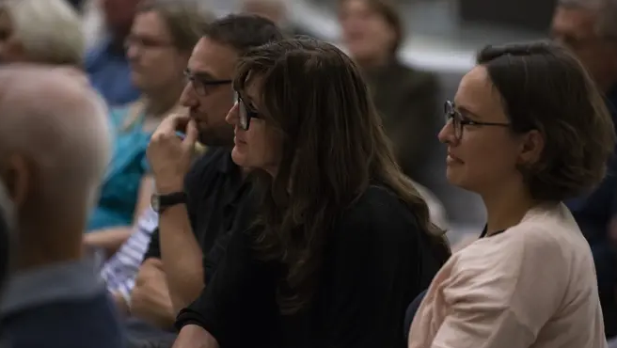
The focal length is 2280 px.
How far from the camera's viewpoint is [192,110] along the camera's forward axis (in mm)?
5141

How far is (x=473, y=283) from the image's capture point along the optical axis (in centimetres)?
355

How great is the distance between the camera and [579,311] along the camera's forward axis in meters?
3.63

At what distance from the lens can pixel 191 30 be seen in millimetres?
6555

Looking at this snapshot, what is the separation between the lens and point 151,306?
513 cm

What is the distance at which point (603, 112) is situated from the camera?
3.83m

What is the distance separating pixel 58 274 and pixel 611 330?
2.79 meters

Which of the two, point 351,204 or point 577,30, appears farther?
point 577,30

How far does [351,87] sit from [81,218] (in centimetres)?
110

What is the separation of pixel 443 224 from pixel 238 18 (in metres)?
2.52

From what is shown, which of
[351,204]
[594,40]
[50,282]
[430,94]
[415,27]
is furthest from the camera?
[415,27]

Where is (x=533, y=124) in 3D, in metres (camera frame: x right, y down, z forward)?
(0.37, -0.08, 3.72)

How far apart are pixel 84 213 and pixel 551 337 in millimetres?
863

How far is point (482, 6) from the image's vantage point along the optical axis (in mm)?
12770

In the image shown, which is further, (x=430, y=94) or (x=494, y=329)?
(x=430, y=94)

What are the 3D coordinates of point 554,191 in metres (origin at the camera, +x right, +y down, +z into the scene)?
(0.41, 0.03, 3.75)

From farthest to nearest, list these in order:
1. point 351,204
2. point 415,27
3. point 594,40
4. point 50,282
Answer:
point 415,27, point 594,40, point 351,204, point 50,282

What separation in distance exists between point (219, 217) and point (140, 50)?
1.95 meters

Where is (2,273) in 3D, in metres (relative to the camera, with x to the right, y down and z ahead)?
(-0.33, 0.11, 2.48)

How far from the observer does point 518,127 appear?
3745 millimetres

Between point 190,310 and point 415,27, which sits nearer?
point 190,310

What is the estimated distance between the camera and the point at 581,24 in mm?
6416

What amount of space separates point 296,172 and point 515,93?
0.53 meters
